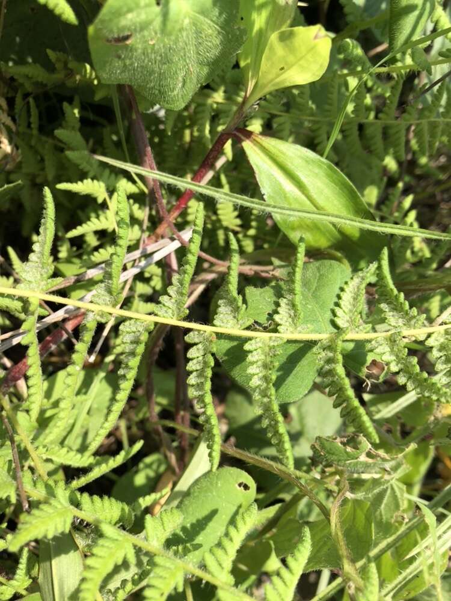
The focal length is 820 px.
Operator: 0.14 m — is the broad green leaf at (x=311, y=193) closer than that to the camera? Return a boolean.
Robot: false
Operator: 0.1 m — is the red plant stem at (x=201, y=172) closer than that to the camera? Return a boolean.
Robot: false
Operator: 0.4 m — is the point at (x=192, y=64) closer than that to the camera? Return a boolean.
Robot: true
